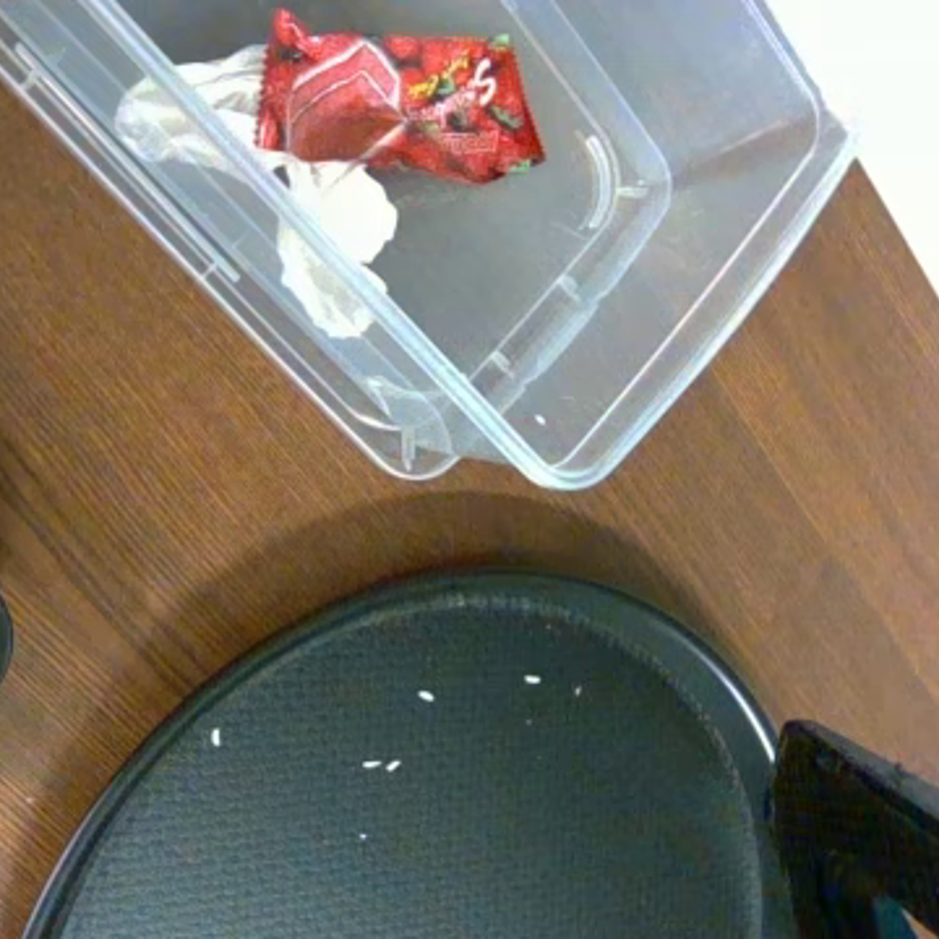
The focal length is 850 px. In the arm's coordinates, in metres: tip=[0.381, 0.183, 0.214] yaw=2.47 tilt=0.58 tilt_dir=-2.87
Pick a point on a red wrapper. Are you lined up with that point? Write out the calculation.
Red wrapper: at (400, 103)
Spot straight below the gripper: (142, 565)
Error right in the picture ≈ 0.086 m
Error up in the picture ≈ 0.168 m
Picture right, in the arm's axes = (cos(yaw), sin(yaw)) = (cos(2.47), sin(2.47)) = (-0.783, 0.622)
Picture up, in the arm's axes = (-sin(yaw), cos(yaw)) = (-0.622, -0.783)
Move = error right × picture right + error up × picture up = 0.086 × (-0.783, 0.622) + 0.168 × (-0.622, -0.783) = (-0.172, -0.078) m
Target = tip + move = (0.381, 0.183) + (-0.172, -0.078) = (0.209, 0.105) m
Distance to move = √((-0.172)² + (-0.078)²) = 0.189 m
Lined up (within 0.02 m)? 0.189 ≥ 0.02, so no
